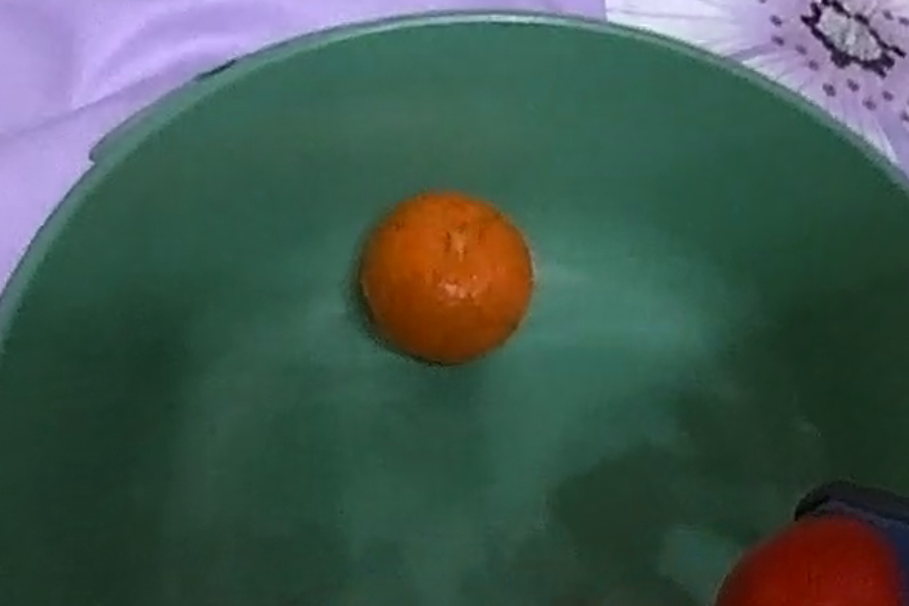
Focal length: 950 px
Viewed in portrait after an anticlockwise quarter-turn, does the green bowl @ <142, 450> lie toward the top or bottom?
bottom

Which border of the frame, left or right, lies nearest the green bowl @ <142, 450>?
left

